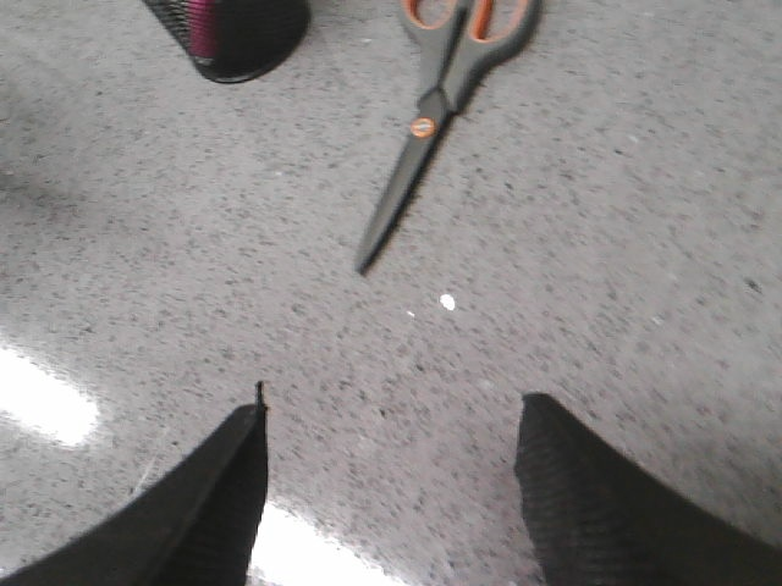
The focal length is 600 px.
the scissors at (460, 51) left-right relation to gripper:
Right.
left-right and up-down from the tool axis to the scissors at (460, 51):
Right 1.4 in, up 2.9 in.
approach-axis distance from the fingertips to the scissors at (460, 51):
9.1 in.
